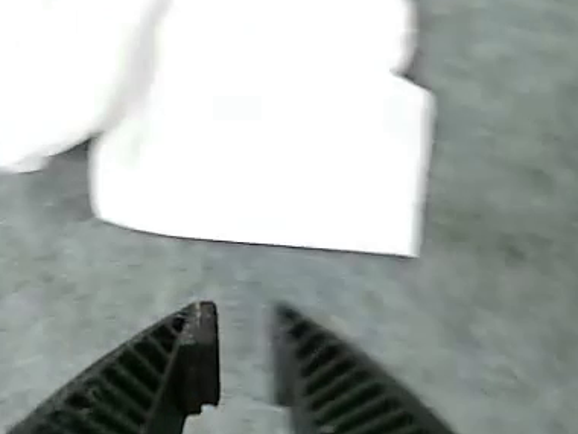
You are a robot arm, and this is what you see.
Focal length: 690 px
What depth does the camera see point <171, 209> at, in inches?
Point <171, 209> sits about 9.4in away.
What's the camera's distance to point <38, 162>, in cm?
I'd say 23.7cm.
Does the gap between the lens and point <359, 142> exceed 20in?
Nope.
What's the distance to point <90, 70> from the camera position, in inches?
I'd say 9.3in.
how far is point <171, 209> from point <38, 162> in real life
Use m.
That's roughly 0.050m.
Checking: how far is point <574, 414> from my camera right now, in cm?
24.4cm.
